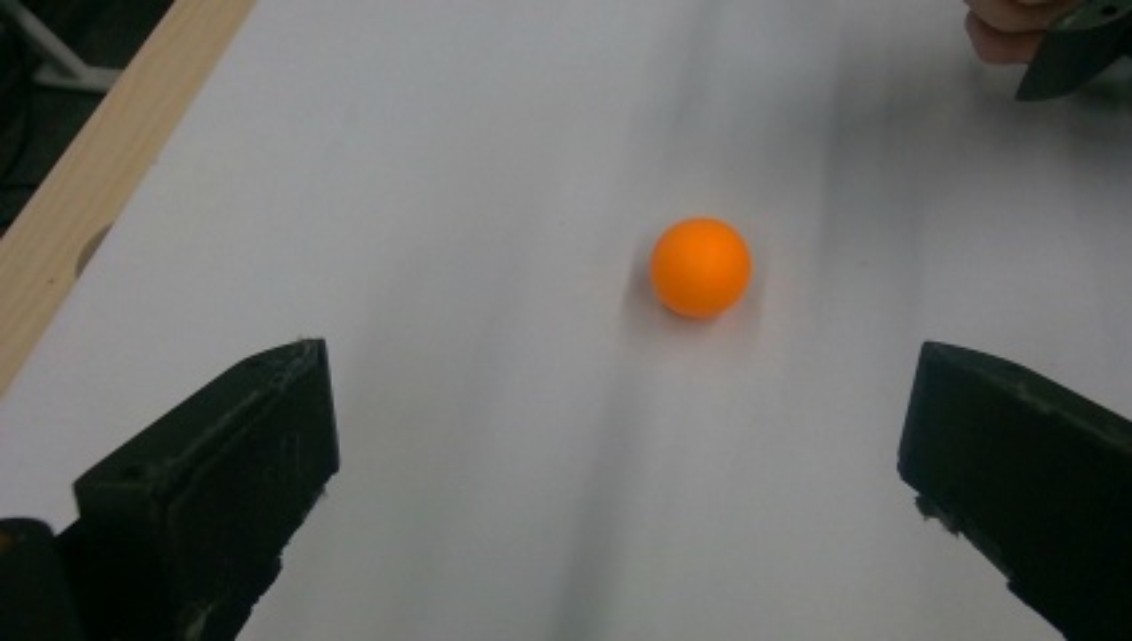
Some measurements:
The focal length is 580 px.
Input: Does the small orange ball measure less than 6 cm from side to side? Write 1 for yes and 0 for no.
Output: 1
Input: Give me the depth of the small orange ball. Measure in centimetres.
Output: 21.6
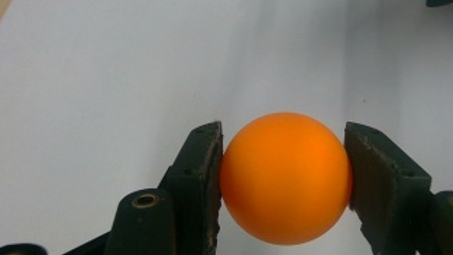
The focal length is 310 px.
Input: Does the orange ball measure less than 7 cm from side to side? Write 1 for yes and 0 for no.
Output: 1
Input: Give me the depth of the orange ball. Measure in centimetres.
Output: 7.2
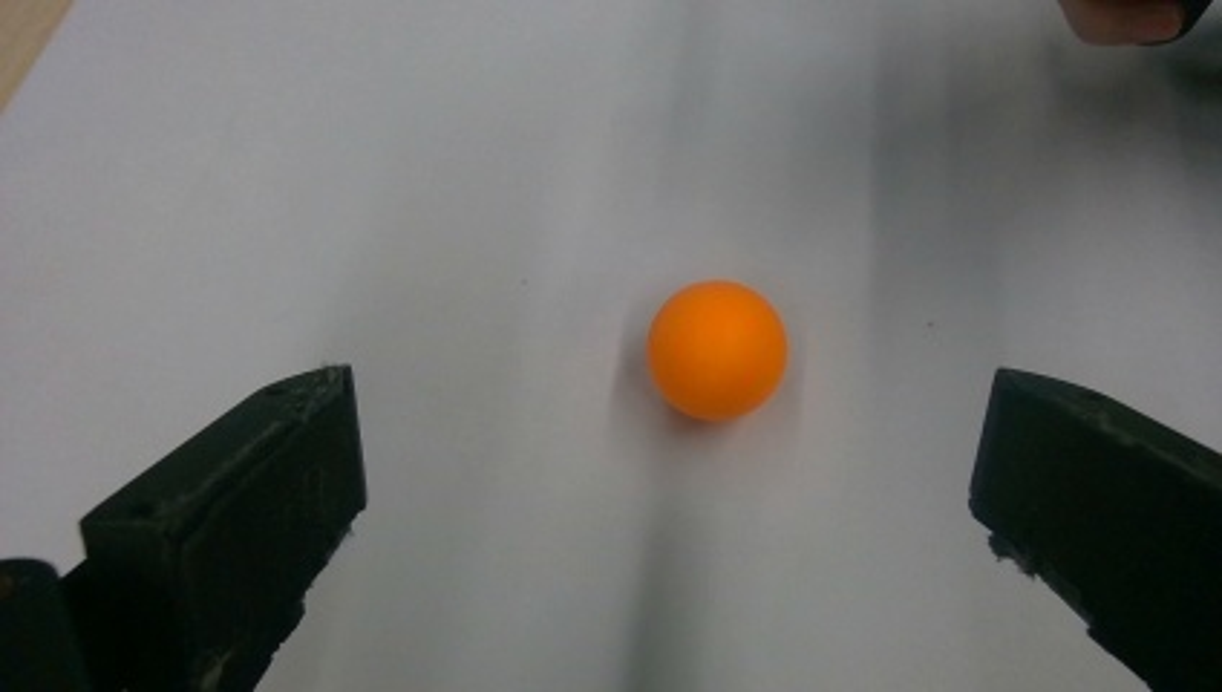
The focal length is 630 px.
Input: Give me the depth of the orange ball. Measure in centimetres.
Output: 16.2
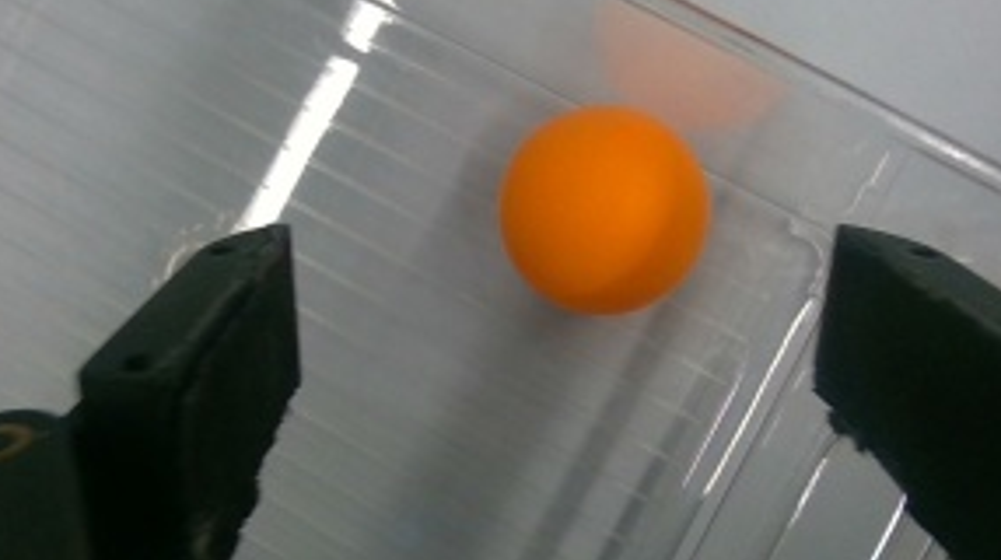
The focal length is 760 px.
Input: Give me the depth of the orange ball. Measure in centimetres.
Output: 13.0
